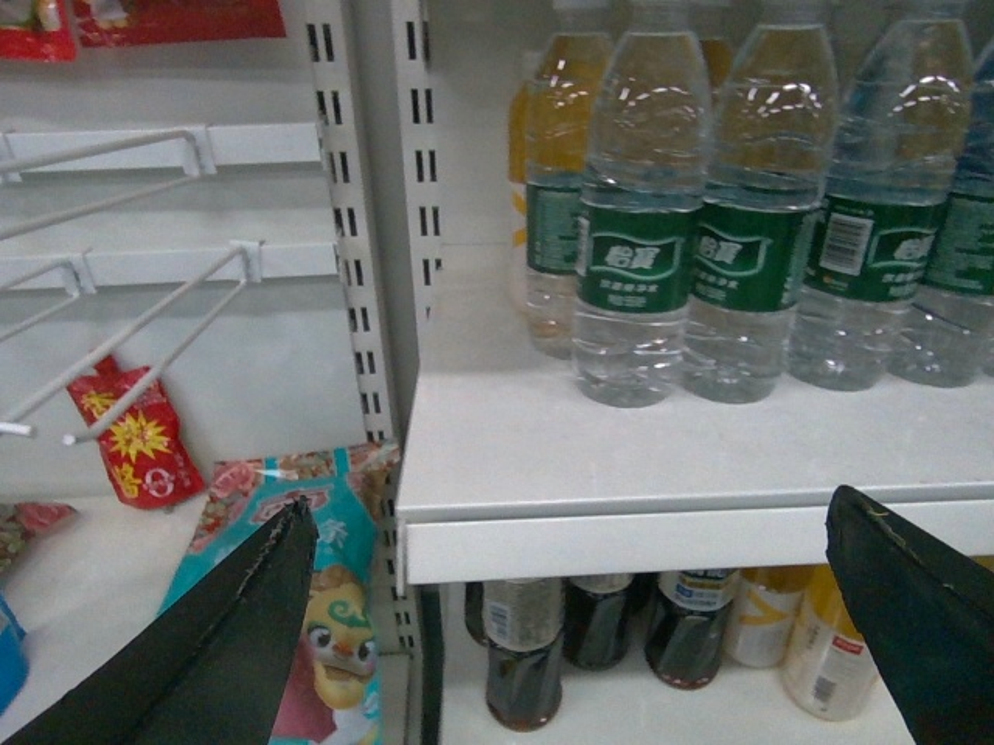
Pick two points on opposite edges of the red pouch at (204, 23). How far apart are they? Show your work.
Actual size ≈ 14.8 cm
Edges: (78, 23), (281, 23)
Apparent size = 281 − 78 = 203 px
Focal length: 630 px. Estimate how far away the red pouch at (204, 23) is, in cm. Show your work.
Depth = focal length × actual size ÷ apparent size = 630 × 14.8 ÷ 203 = 45.9 cm
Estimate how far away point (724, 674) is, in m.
0.538
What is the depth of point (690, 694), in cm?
52.3
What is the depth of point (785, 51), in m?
0.293
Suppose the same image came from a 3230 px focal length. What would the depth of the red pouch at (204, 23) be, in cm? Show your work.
Depth = focal length × actual size ÷ apparent size = 3230 × 14.8 ÷ 203 = 235.5 cm
